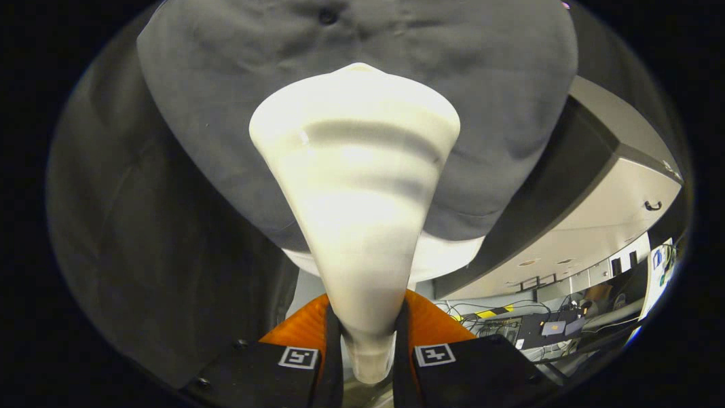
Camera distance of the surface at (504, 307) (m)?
Around 0.800 metres.
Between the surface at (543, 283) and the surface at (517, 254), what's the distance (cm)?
~45.6 centimetres
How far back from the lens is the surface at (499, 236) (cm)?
Somewhere near 29.4 centimetres.
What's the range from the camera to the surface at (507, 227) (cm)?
26.6 centimetres.
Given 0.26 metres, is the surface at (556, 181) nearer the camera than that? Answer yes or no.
yes
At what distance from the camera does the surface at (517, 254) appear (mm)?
About 263 millimetres.
